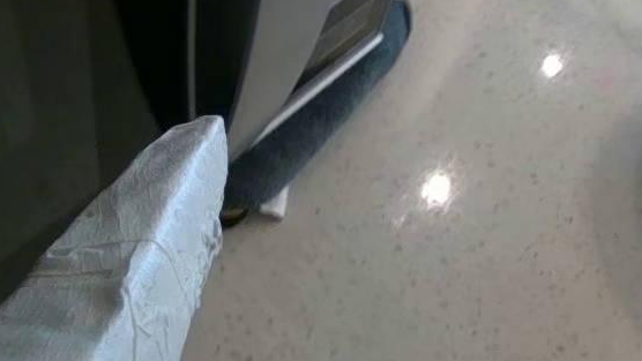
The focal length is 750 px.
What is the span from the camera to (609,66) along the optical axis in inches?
16.65

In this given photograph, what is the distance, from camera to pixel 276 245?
314mm

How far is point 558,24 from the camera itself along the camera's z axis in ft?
1.414

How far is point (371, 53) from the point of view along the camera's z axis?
1.190 feet

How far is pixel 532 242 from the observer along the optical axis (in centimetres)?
33.9

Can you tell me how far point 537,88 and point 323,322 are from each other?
0.619 feet

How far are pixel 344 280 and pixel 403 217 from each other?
4.4 centimetres

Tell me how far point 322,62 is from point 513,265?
4.86 inches

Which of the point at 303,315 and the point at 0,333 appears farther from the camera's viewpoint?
the point at 303,315

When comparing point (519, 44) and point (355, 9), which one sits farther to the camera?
point (519, 44)

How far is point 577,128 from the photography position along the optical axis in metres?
0.389

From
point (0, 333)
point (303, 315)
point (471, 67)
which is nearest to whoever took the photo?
point (0, 333)

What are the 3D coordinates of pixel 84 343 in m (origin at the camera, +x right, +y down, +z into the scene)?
(-0.025, 0.017, 0.083)

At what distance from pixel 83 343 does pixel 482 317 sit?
25.0cm

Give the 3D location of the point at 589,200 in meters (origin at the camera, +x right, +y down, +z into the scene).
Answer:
(0.135, 0.010, 0.363)

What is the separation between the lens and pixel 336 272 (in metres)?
0.310

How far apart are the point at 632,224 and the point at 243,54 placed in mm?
249

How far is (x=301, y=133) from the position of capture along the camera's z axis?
1.077 ft

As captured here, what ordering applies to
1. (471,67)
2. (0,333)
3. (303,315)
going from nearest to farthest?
(0,333)
(303,315)
(471,67)

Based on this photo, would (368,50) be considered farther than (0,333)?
Yes

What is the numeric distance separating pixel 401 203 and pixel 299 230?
4.9cm

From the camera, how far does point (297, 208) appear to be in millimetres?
327

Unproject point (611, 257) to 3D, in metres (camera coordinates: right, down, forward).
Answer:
(0.140, 0.037, 0.346)
